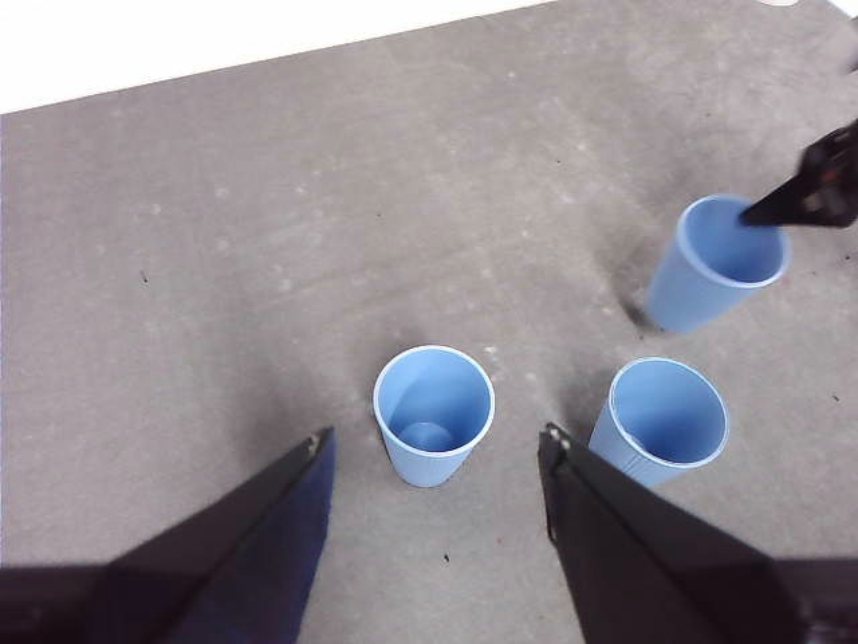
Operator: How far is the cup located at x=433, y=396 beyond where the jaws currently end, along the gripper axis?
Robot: 32.6 cm or so.
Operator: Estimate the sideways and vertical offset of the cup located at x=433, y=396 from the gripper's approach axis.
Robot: Move 0.5 cm left and 15.2 cm down.
